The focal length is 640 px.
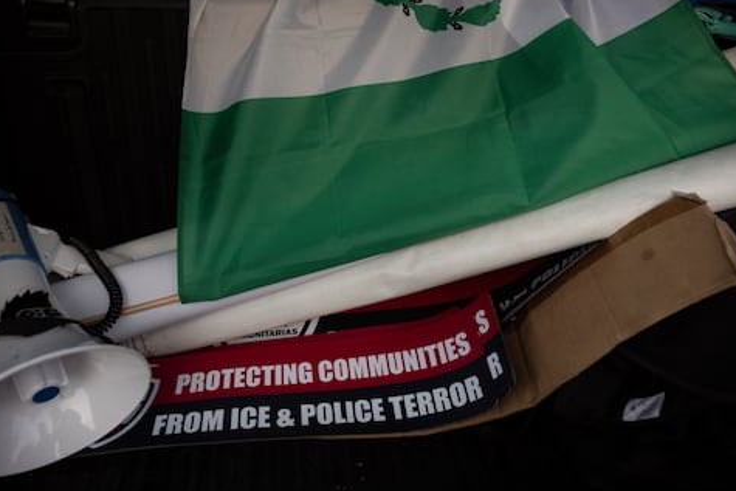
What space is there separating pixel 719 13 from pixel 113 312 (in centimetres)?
129

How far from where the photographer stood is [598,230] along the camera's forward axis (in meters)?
1.02

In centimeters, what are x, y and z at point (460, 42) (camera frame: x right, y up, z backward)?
(16, 36, -113)

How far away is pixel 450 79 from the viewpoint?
1109 millimetres

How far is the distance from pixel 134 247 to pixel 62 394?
382mm

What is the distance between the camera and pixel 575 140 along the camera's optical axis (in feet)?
3.34

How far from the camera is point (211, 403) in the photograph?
1085mm

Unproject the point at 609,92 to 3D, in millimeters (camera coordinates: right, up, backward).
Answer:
(383, 244, -1026)

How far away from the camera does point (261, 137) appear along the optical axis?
109 cm

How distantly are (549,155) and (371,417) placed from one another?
51 cm

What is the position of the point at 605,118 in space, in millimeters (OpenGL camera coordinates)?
(372, 200, -1015)

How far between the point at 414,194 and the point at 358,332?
11.4 inches

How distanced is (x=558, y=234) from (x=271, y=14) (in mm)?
624

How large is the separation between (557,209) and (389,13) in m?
0.46

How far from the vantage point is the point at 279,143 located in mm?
1089

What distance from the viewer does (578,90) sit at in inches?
40.9

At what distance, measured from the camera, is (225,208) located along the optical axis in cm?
106

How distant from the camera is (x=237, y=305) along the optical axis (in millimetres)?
1101
